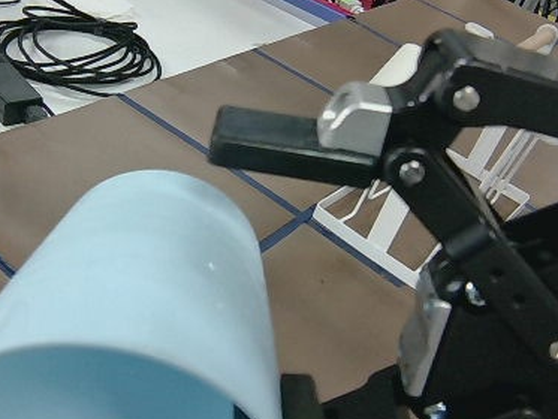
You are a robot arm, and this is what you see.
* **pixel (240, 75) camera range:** 81 cm.
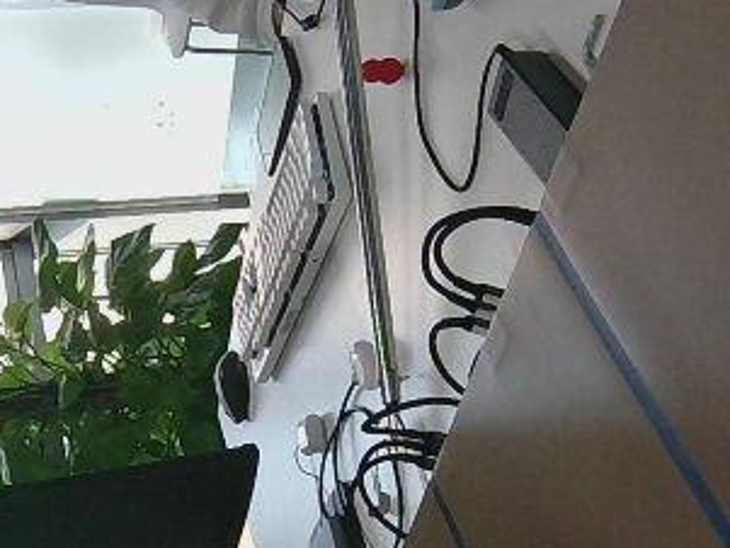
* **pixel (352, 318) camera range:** 114 cm.
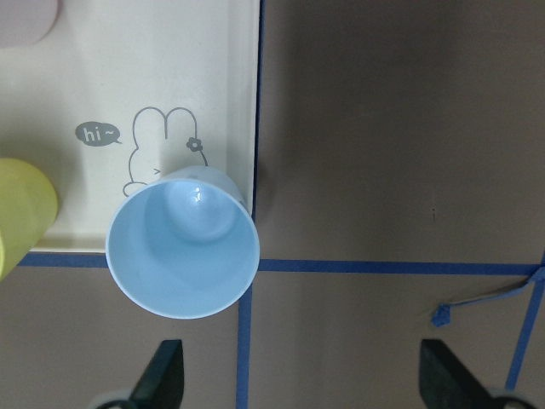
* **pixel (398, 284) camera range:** 31 cm.
